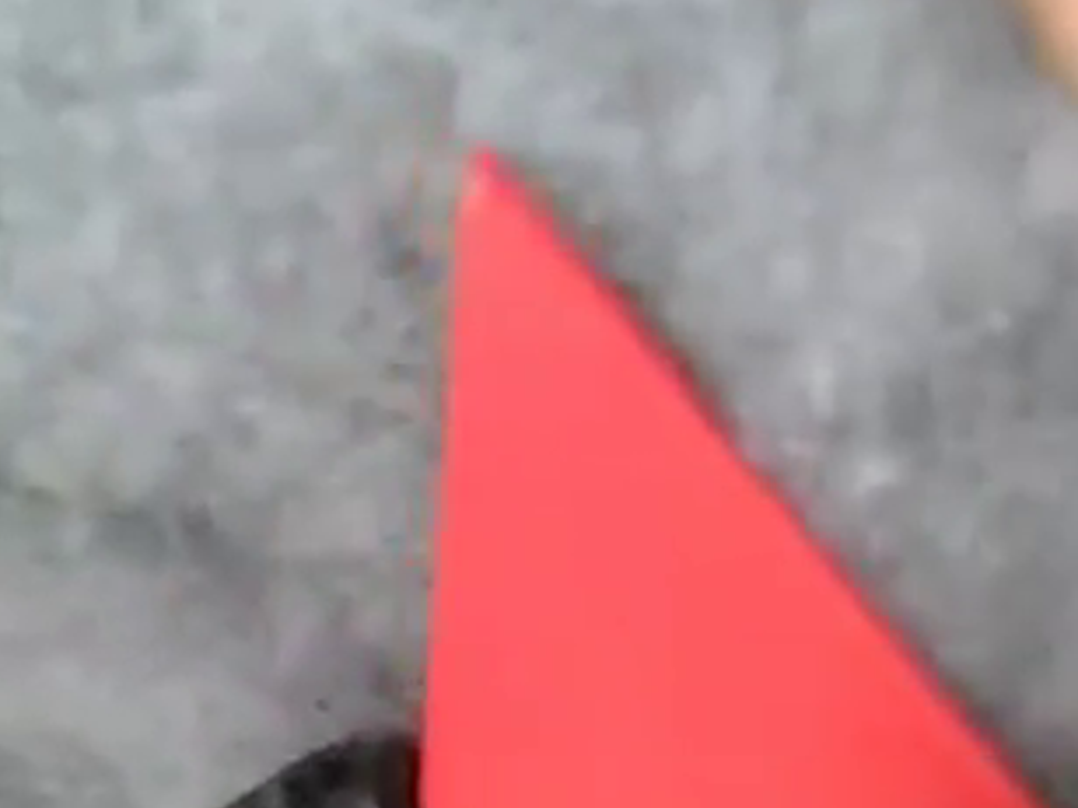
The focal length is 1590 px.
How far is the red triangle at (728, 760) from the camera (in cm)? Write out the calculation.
True span ≈ 4.9 cm
Edge pixels: (424, 740), (1017, 780)
Span in pixels = √((1017 − 424)² + (780 − 740)²) = 594 px
Distance = focal length × true span ÷ span in pixels = 1590 × 4.9 ÷ 594 = 13.1 cm
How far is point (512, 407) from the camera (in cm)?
11.2
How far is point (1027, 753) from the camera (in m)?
0.132
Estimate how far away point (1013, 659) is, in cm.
12.8
